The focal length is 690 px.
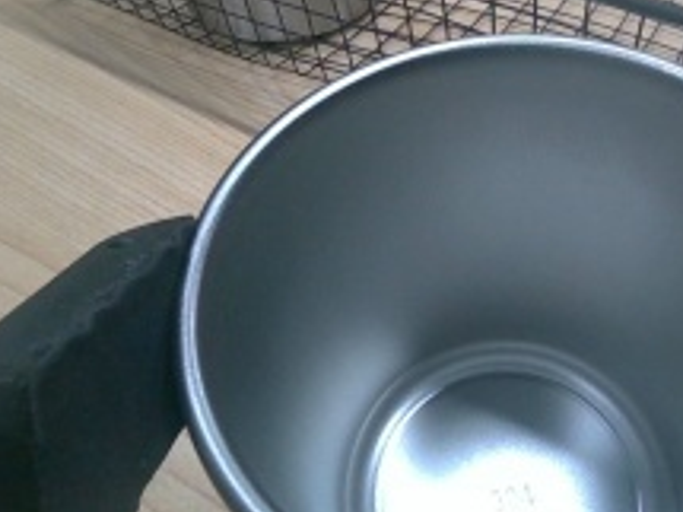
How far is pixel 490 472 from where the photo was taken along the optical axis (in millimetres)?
115

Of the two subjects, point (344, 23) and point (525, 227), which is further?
point (344, 23)

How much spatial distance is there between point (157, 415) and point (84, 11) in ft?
0.910

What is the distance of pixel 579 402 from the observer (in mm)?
120

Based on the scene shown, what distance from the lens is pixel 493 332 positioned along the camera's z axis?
0.414 ft

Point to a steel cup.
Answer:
(532, 462)

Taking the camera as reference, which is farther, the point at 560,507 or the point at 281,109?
the point at 281,109

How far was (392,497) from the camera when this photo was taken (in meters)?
0.114

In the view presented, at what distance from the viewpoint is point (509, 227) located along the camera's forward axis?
0.373 ft

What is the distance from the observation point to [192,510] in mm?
179

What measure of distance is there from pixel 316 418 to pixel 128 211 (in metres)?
0.153

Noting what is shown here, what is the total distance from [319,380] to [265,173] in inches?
1.31

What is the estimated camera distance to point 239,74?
272 millimetres

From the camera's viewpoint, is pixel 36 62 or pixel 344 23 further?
pixel 36 62

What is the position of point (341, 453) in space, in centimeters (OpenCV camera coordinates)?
(0.1, 3.0, 11.0)

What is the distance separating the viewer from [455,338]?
0.126 meters

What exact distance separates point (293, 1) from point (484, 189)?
17.4 cm

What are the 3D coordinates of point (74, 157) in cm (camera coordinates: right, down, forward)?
(-9.2, -3.5, 25.9)
